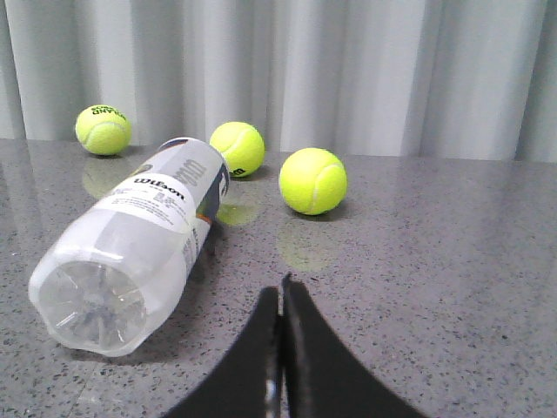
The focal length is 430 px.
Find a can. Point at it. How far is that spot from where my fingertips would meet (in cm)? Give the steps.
Where the fingertips would meet: pixel (286, 316), depth ≈ 11.7 cm
Can: pixel (130, 252), depth ≈ 21.9 cm
Forward = object depth − fingertip depth = 21.9 − 11.7 = 10.2 cm
Right of the fingertips ≈ -7.7 cm
Down from the fingertips ≈ -0.4 cm
Distance = √(forward² + right² + down²) = √(10.2² + (-7.7)² + (-0.4)²) = 12.8 cm
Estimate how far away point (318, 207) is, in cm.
41.2
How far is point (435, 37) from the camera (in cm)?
61.9
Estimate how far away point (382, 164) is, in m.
0.63
